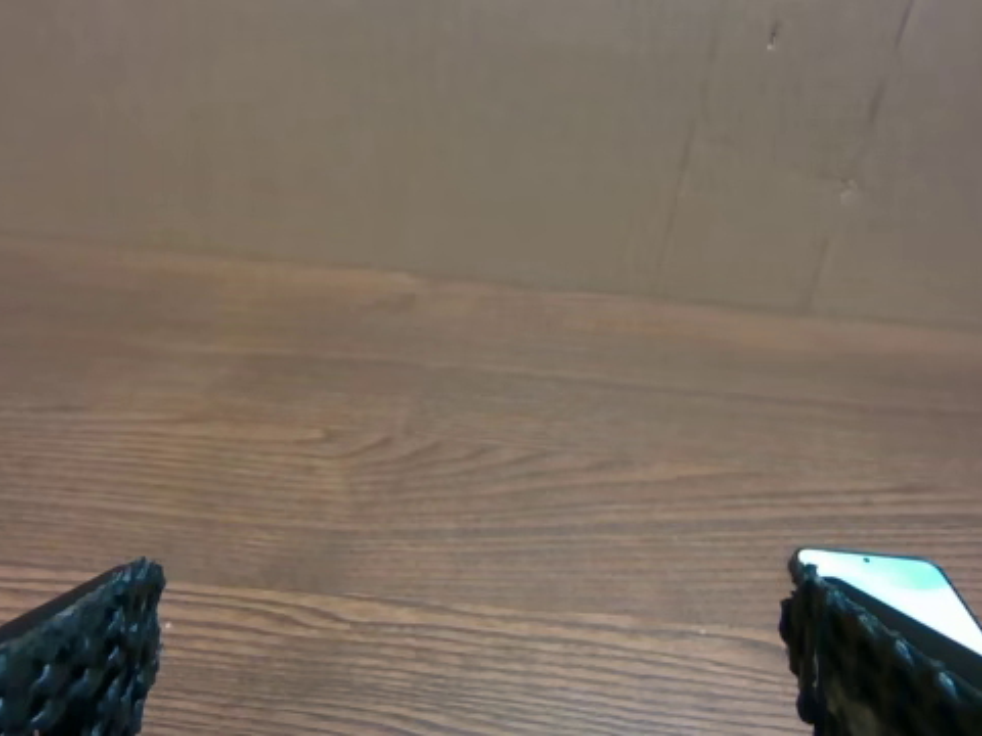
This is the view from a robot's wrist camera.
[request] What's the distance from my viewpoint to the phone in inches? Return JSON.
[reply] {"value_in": 12.6}
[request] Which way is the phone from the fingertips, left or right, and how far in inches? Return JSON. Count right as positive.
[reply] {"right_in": 8.1}
